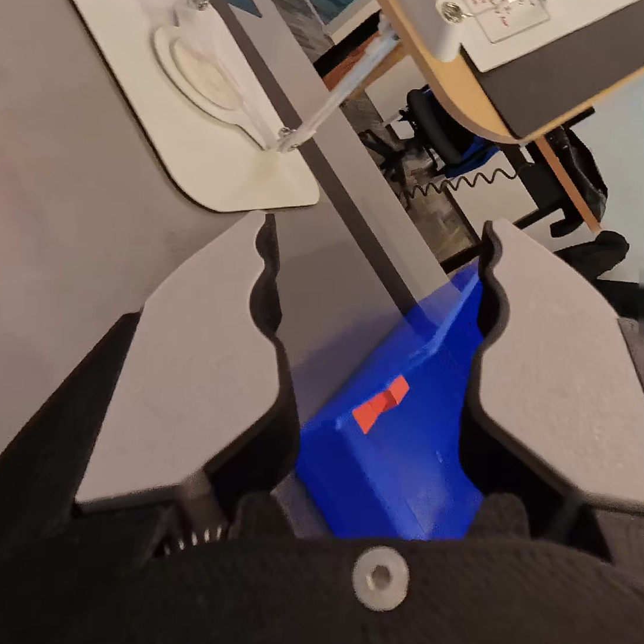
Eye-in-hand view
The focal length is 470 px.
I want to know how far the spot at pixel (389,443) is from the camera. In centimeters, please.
32.6 cm or so.
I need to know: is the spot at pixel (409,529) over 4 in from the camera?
Yes
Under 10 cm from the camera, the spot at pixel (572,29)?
No
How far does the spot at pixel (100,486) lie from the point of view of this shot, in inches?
The spot at pixel (100,486) sits about 2.8 in away.
